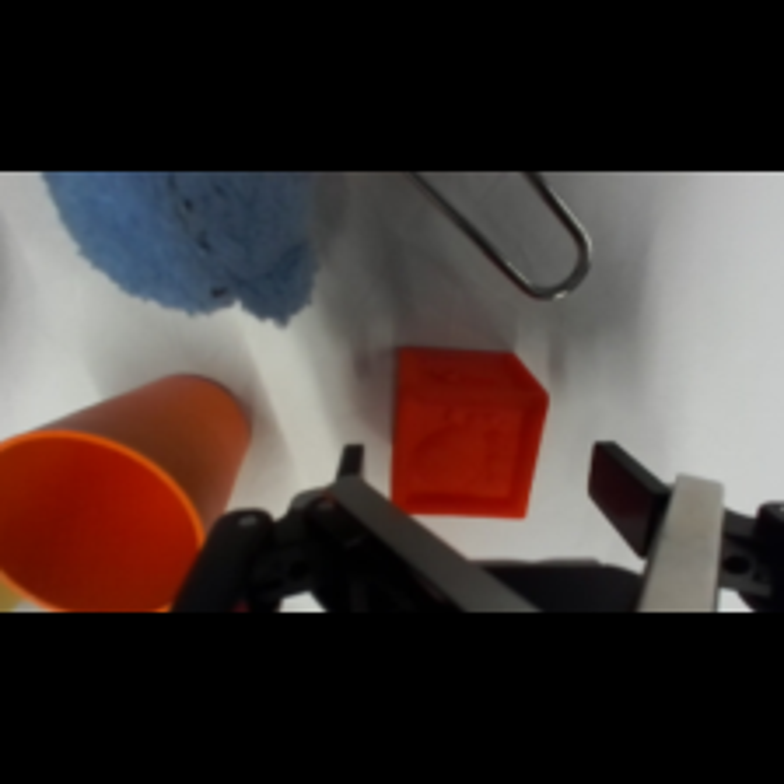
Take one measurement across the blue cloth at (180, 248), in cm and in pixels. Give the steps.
True size: about 5.6 cm
Endpoints: (78, 248), (313, 248)
Size in pixels = 313 - 78 = 235 px
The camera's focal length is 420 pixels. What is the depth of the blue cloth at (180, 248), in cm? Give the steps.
Distance from the camera = focal length * true size / size in pixels = 420 * 5.6 / 235 = 10.0 cm
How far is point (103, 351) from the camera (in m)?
0.20
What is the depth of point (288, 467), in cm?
21.6
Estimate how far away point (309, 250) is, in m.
0.11
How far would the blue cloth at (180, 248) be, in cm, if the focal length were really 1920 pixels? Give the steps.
Distance from the camera = focal length * true size / size in pixels = 1920 * 5.6 / 235 = 45.8 cm
